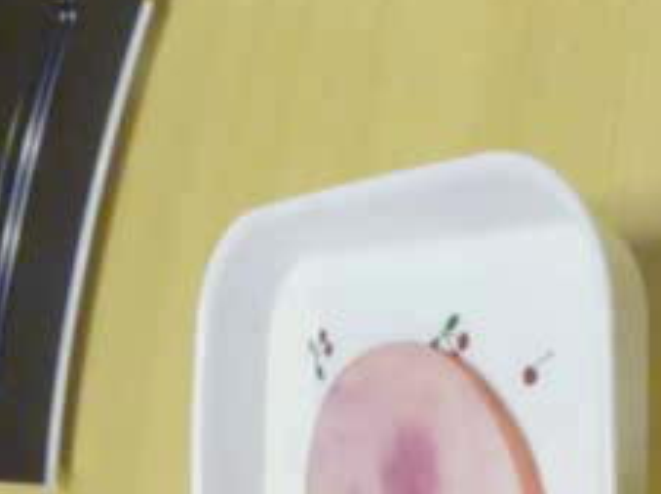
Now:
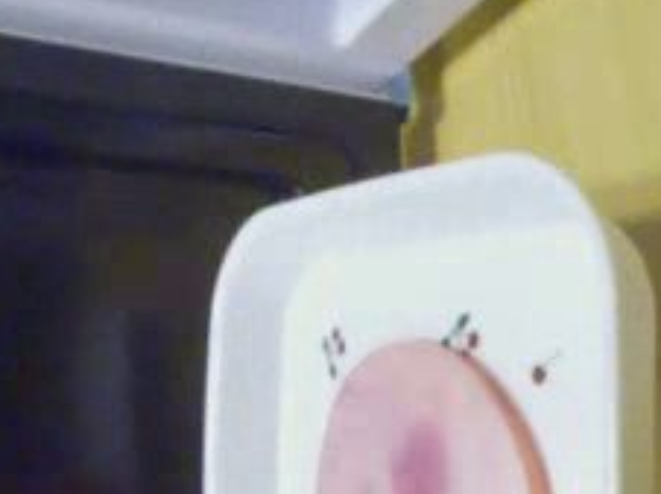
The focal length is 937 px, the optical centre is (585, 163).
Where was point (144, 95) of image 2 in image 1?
out of view
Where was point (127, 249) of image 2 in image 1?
out of view
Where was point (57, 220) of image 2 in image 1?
out of view
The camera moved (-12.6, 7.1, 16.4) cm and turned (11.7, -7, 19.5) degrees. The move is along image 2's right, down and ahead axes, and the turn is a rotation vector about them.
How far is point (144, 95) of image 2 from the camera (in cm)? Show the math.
Same point in image 1: out of view, so can't triangulate
Depth by eye ≈ 30.2 cm
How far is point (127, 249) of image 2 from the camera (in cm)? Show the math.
Same point in image 1: out of view, so can't triangulate
Depth by eye ≈ 28.5 cm
